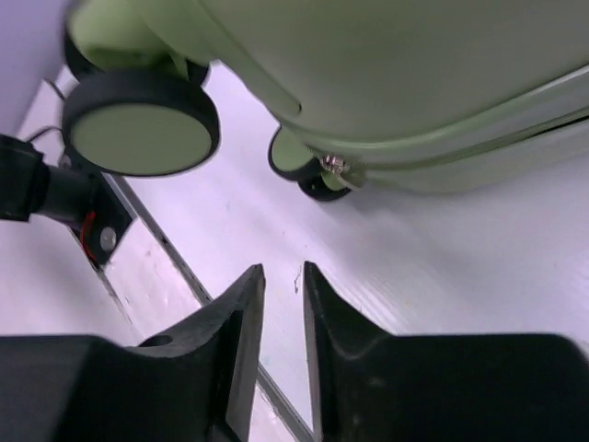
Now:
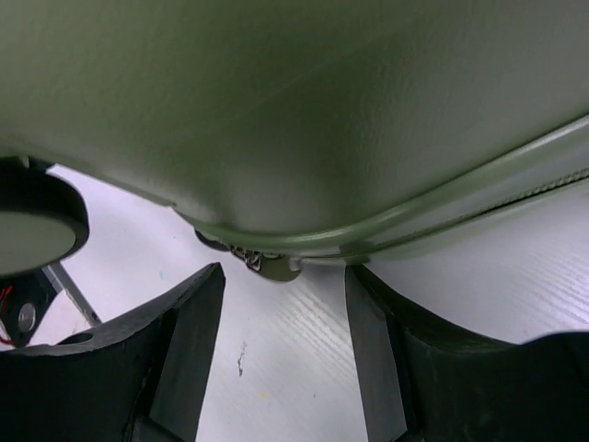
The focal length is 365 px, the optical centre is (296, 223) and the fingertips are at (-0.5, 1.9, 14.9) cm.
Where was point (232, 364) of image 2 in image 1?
[290, 281]
